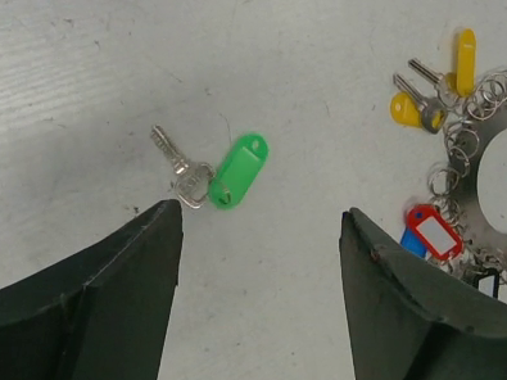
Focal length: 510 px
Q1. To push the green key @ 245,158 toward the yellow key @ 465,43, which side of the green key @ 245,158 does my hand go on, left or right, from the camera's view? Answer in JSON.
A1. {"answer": "left"}

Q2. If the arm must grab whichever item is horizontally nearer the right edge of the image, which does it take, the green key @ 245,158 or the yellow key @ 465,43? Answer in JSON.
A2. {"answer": "the yellow key"}

